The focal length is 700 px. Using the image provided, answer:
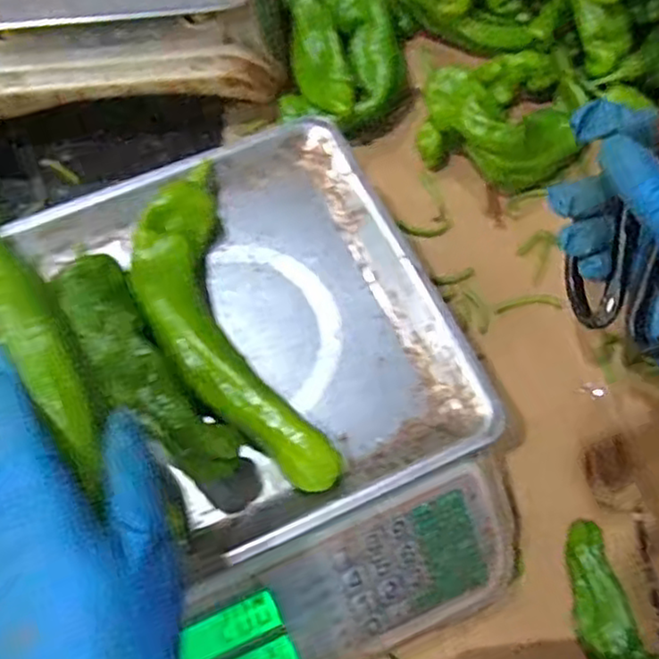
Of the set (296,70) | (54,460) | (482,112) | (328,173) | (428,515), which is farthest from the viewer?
(296,70)

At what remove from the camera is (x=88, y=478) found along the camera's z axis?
274mm

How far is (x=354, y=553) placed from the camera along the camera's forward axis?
0.397 meters

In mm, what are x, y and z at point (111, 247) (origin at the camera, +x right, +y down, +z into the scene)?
(-136, -51, 435)

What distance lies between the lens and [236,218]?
44.6cm

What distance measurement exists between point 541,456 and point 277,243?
241mm

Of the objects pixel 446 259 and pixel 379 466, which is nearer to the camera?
pixel 379 466

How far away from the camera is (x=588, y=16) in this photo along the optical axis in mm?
561

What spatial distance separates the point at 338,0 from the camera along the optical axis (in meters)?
0.603

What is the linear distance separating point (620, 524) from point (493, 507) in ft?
0.372

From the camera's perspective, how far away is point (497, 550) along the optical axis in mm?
422

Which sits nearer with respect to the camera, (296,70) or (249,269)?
(249,269)

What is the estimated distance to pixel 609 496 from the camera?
48.2 centimetres

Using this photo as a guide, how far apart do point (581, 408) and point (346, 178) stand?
0.239 meters

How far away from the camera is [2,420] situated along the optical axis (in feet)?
0.905

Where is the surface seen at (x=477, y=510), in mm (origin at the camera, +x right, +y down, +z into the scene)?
(87, 107, 412)

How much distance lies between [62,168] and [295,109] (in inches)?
8.14

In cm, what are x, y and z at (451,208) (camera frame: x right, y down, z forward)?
(10.1, -10.0, 57.8)

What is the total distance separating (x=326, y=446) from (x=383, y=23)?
37.8cm

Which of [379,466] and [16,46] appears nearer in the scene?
[379,466]

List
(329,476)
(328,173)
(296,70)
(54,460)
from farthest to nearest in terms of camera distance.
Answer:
(296,70)
(328,173)
(329,476)
(54,460)

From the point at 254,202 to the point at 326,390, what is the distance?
0.136 m

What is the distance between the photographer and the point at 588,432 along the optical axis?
1.640 ft
